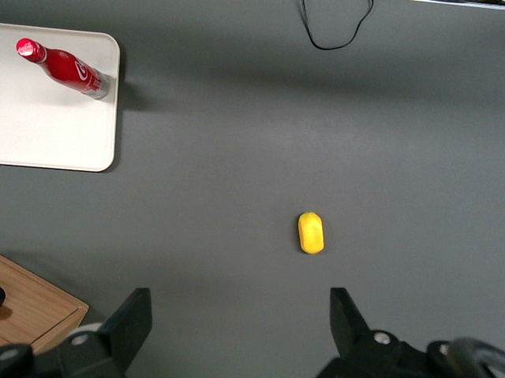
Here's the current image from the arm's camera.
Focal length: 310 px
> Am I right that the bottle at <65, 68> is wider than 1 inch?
Yes.
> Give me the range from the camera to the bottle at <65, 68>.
Close to 18.2 inches.
